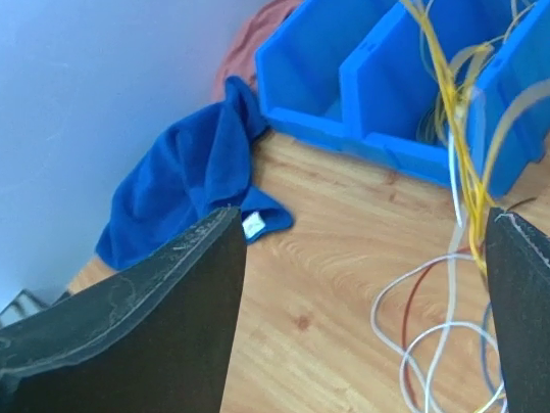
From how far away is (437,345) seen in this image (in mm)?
493

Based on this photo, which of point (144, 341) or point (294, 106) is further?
point (294, 106)

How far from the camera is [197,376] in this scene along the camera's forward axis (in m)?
0.114

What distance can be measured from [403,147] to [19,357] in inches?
20.33

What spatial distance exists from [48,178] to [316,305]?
422 millimetres

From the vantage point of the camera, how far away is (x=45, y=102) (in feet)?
2.681

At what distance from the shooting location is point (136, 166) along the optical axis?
840 mm

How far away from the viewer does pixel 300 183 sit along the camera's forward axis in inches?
27.80

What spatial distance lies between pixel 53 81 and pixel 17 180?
12.5cm

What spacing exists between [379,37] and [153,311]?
1.768 feet

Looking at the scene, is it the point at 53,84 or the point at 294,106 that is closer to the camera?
the point at 294,106

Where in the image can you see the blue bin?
(333,70)

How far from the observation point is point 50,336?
8.3 centimetres

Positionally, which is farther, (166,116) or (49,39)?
(166,116)

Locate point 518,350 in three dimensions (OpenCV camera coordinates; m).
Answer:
(0.042, 0.025, 0.110)

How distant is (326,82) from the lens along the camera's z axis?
2.495 feet

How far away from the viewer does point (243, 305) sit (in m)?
0.639

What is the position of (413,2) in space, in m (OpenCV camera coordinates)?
(0.131, -0.192, 0.596)
